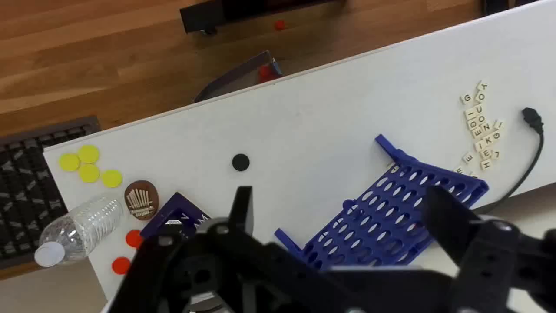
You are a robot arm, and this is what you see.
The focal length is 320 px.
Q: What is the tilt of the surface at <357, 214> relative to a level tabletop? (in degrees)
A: 89 deg
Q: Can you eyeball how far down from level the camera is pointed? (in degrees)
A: 80 deg
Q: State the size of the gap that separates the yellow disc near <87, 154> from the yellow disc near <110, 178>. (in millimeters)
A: 23 mm
